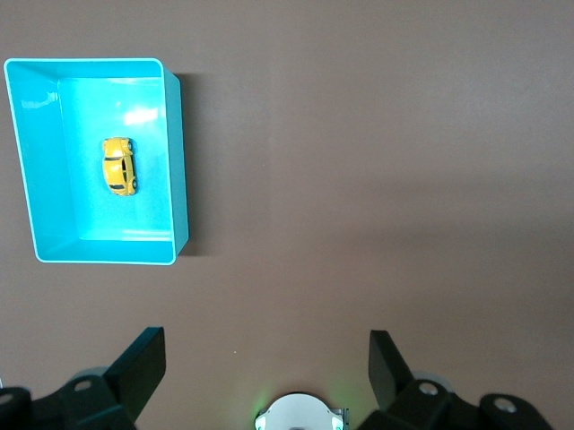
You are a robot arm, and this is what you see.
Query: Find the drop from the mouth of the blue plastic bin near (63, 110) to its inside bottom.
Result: 9 cm
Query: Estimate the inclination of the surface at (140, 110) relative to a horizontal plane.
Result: 0°
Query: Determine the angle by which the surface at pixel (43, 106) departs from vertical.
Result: 5°
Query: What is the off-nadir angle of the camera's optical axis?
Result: 12°
